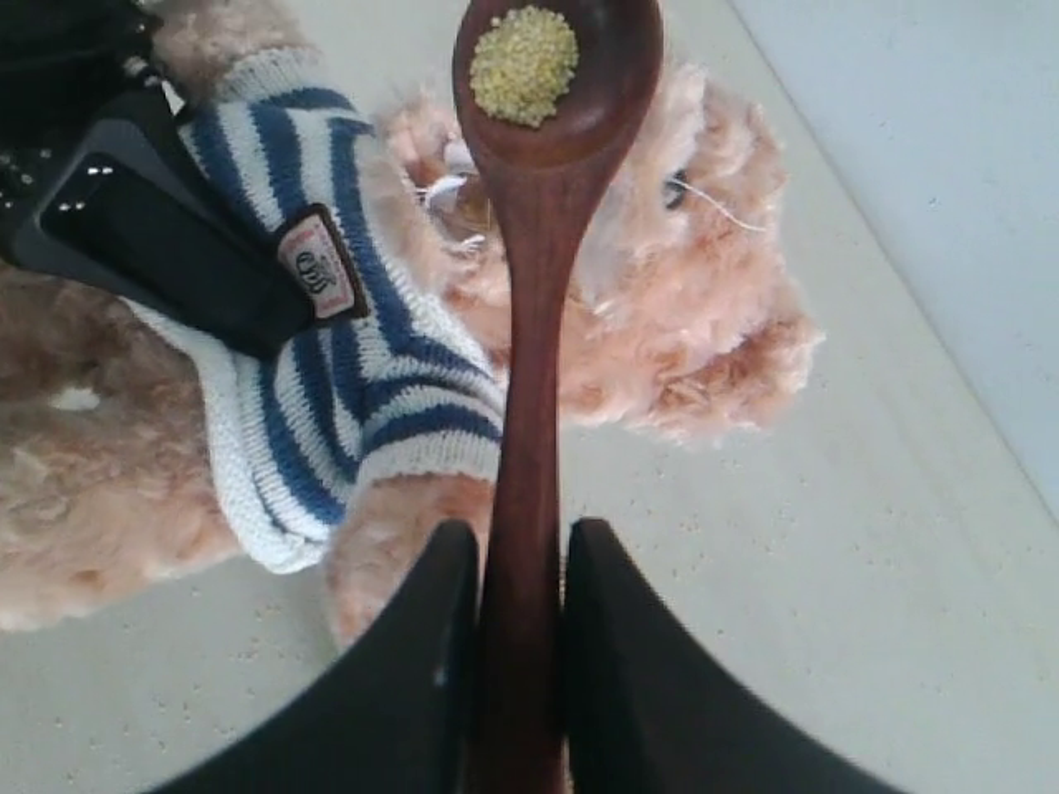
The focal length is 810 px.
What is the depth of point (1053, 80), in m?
0.37
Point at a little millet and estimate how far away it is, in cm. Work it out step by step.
Pixel: (523, 63)
Endpoints: (476, 52), (573, 78)
Span in pixels = √((573 − 476)² + (78 − 52)²) = 100 px
True span ≈ 1.7 cm
Distance = focal length × true span / span in pixels = 810 × 1.7 / 100 = 13.8 cm
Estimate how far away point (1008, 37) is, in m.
0.38
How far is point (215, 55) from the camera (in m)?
0.24
